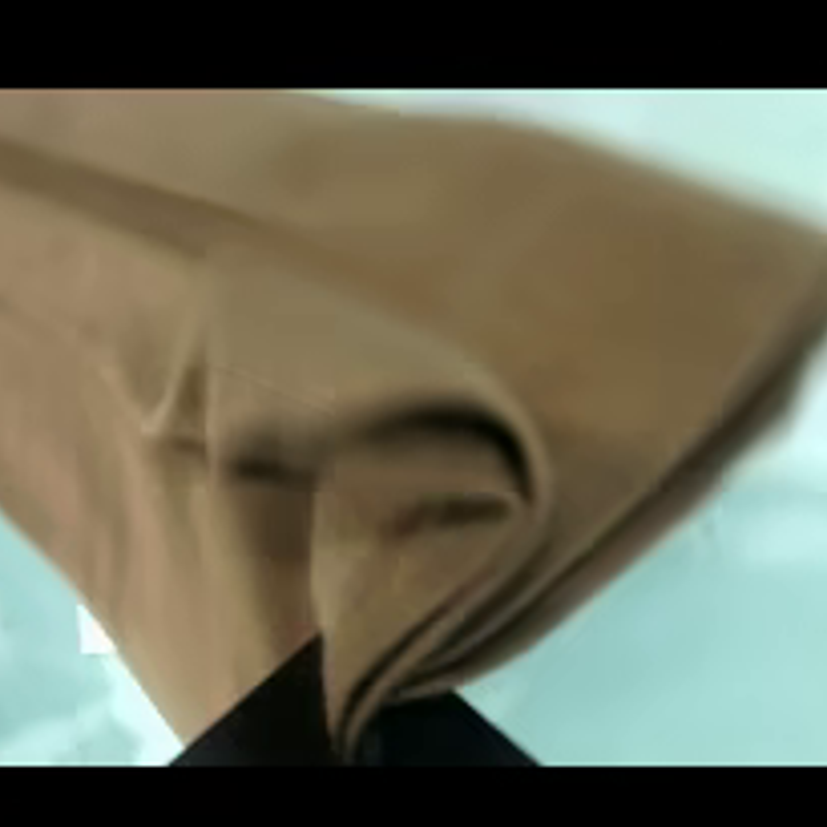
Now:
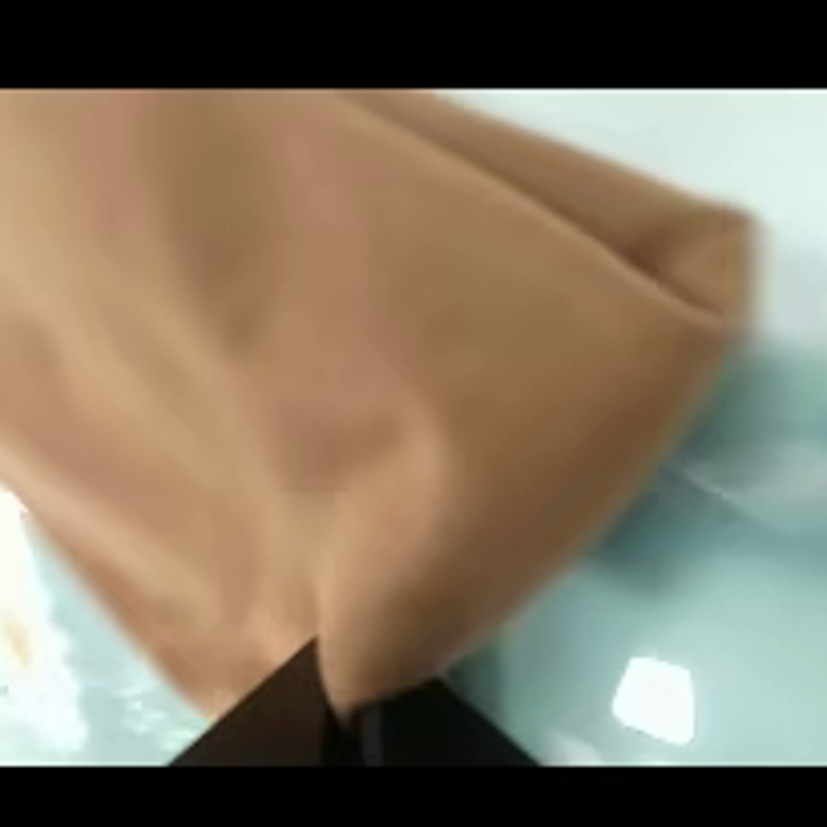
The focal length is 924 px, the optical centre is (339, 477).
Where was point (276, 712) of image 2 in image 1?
on the gripper
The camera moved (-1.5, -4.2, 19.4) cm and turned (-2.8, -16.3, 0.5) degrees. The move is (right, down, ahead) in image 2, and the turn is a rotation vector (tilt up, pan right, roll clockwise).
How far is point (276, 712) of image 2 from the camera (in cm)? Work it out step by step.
In image 1: it moves with the camera, so can't triangulate
Depth by eye ≈ 14.8 cm
